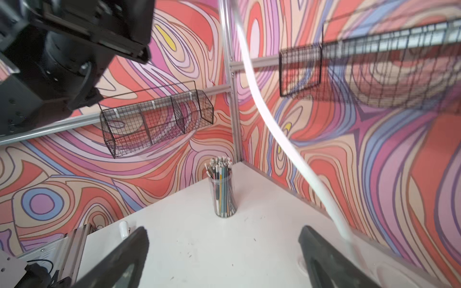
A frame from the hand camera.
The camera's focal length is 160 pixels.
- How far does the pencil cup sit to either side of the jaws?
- 0.3 inches to the left.
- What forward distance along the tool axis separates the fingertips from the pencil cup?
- 13.5 inches.
